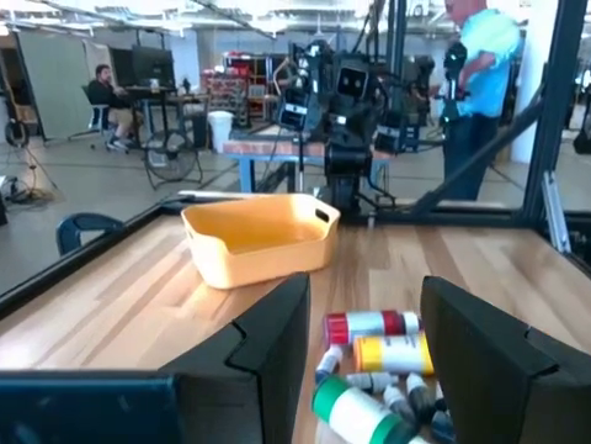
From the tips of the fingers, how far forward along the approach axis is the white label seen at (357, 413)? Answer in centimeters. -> 12.3 centimeters
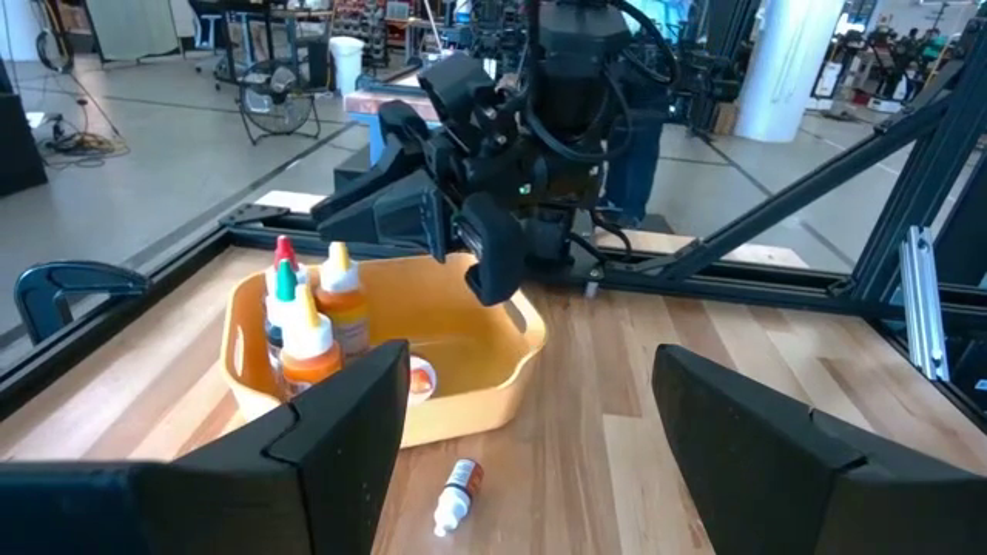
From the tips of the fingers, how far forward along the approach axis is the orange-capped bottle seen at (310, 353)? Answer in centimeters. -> 16.0 centimeters
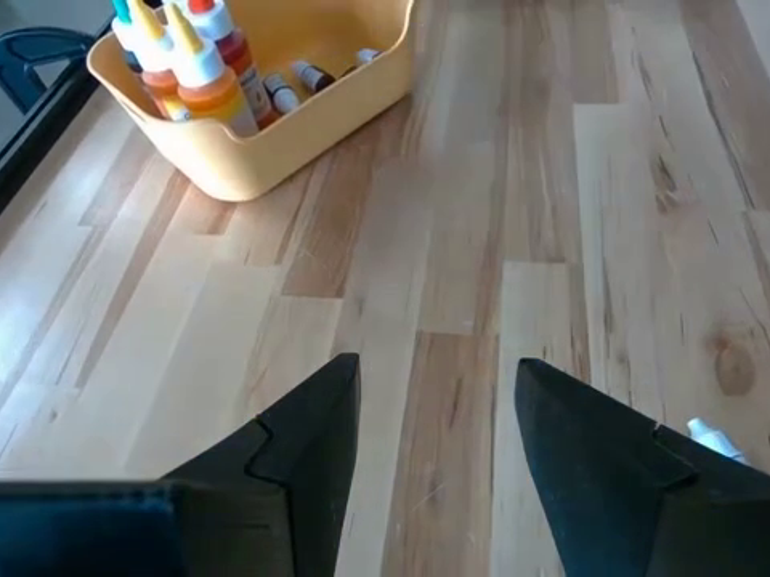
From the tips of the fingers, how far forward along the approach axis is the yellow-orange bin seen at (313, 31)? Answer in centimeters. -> 38.0 centimeters
